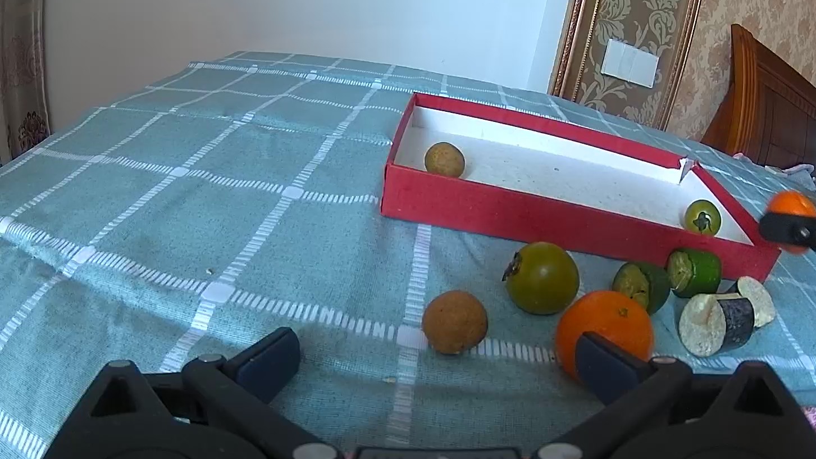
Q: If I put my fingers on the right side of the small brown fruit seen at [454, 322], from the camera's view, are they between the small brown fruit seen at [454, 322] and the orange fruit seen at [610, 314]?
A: Yes.
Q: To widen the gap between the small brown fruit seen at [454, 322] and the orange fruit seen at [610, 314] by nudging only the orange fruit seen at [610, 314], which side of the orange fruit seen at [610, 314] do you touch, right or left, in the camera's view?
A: Left.
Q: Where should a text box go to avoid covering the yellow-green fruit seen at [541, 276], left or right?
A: Left.
